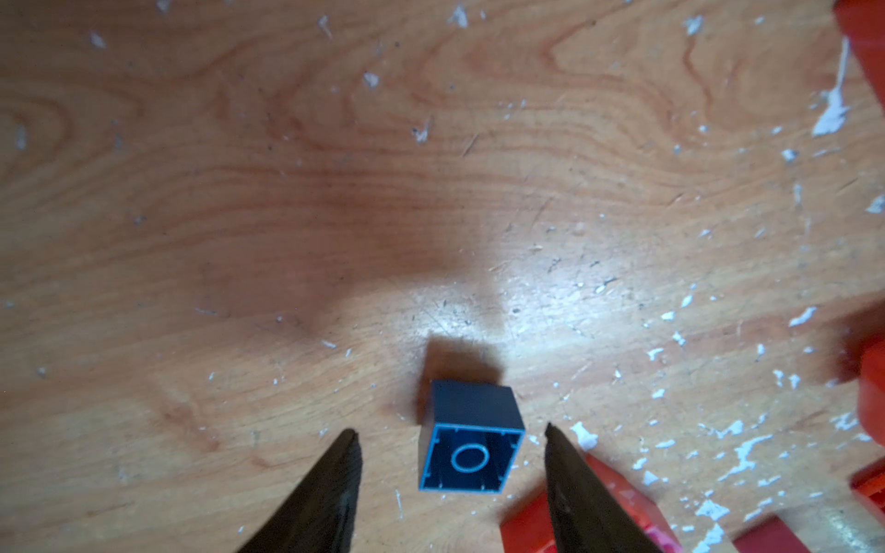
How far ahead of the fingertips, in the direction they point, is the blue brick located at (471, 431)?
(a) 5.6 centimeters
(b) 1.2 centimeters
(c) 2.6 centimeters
b

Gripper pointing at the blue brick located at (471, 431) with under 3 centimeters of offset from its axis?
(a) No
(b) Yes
b

